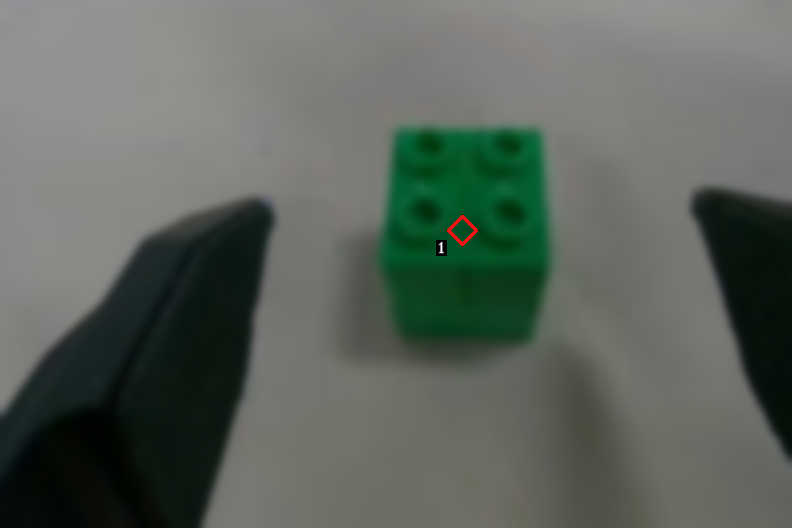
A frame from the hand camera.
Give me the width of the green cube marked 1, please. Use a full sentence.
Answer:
The green cube marked 1 measures 3.2 cm across.
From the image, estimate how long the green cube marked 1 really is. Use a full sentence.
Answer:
In the real world, the longest dimension of the green cube marked 1 is about 4.7 cm.
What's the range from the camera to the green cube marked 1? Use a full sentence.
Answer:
The depth of the green cube marked 1 is 11.8 cm.
